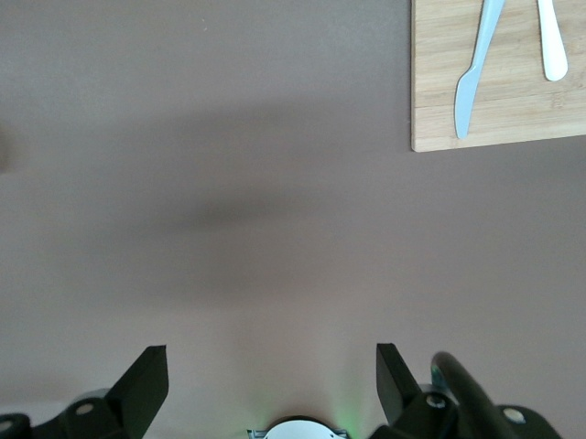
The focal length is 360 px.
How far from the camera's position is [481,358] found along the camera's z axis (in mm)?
591

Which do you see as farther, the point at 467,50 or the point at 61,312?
the point at 61,312

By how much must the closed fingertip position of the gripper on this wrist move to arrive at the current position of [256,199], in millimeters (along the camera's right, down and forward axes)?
(-42, -89, 329)

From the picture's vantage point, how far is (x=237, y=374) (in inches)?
24.55

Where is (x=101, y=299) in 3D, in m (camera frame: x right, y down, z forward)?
(-0.314, 0.127, 0.568)

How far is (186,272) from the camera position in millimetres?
543

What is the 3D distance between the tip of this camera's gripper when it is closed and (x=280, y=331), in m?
0.436

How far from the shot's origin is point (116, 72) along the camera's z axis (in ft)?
1.418

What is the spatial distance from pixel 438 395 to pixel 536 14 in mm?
454

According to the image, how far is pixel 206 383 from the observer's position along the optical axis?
635 millimetres

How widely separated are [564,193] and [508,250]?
103 mm

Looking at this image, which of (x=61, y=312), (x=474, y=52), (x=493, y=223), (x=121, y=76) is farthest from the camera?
(x=61, y=312)

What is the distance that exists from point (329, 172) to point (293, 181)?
49 mm

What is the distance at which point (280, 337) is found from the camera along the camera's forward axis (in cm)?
58.7

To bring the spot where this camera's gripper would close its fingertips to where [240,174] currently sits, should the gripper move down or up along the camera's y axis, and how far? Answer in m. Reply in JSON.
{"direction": "up", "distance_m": 0.123}

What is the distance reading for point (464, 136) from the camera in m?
0.437

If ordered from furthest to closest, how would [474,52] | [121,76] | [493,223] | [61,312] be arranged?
[61,312] > [493,223] > [121,76] > [474,52]

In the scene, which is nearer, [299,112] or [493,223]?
[299,112]

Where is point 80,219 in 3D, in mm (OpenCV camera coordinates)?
(-314, -1, 513)

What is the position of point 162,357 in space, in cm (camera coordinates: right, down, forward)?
(-5.4, 5.6, 14.4)

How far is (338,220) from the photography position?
0.501 meters

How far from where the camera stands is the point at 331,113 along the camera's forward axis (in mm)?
444

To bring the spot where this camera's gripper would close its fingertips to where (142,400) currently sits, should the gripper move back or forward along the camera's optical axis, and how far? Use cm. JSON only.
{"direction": "back", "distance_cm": 4.0}

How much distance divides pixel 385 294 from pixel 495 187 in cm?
21.9

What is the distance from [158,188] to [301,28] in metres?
0.278

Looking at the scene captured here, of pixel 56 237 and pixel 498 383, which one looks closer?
pixel 56 237

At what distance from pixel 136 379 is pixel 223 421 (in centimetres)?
64.8
